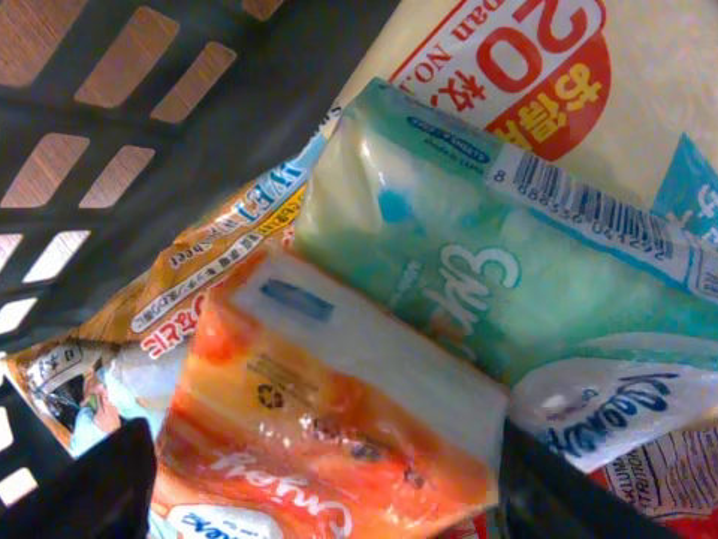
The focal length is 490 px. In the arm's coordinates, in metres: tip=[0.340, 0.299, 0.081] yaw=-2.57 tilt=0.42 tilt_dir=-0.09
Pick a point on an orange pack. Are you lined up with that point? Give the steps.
Orange pack: pixel (334, 391)
Where the gripper would land: (315, 442)
Offset right in the picture ≈ 0.009 m
Offset up in the picture ≈ 0.019 m
Picture right, in the arm's axes = (cos(yaw), sin(yaw)) = (cos(-2.57), sin(-2.57)) = (-0.841, -0.541)
Picture up, in the arm's axes = (-sin(yaw), cos(yaw)) = (0.541, -0.841)
Move = offset right × picture right + offset up × picture up = 0.009 × (-0.841, -0.541) + 0.019 × (0.541, -0.841) = (0.003, -0.021) m
New position = tip + move = (0.340, 0.299) + (0.003, -0.021) = (0.343, 0.278) m
Length of the move = √(0.003² + (-0.021)²) = 0.021 m
Lined up (within 0.02 m)? 0.021 ≥ 0.02, so no
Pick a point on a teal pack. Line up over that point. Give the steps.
Teal pack: pixel (515, 285)
Where the gripper would land: (315, 442)
Offset right in the picture ≈ 0.033 m
Offset up in the picture ≈ 0.035 m
Picture right, in the arm's axes = (cos(yaw), sin(yaw)) = (cos(-2.57), sin(-2.57)) = (-0.841, -0.541)
Picture up, in the arm's axes = (-sin(yaw), cos(yaw)) = (0.541, -0.841)
Move = offset right × picture right + offset up × picture up = 0.033 × (-0.841, -0.541) + 0.035 × (0.541, -0.841) = (-0.009, -0.047) m
New position = tip + move = (0.340, 0.299) + (-0.009, -0.047) = (0.331, 0.252) m
Length of the move = √((-0.009)² + (-0.047)²) = 0.048 m
Lined up to begin with (within 0.02 m)? 0.048 ≥ 0.02, so no
